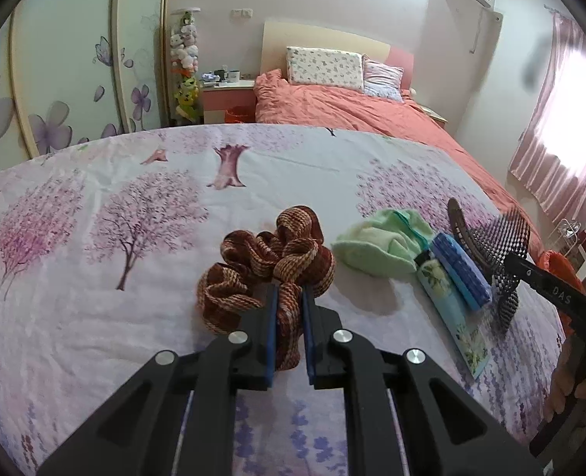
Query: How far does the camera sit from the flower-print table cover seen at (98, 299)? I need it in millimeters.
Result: 127 millimeters.
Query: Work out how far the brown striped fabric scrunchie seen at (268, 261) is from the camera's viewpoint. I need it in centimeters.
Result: 11.9 centimeters.
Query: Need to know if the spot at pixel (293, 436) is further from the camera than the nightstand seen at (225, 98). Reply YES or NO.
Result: NO.
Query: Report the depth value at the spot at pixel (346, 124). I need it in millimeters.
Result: 1079 millimeters.
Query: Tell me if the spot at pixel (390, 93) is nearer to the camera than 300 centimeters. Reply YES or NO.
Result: YES.
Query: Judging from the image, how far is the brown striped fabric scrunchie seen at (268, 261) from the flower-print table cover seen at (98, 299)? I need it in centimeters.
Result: 13.5 centimeters.
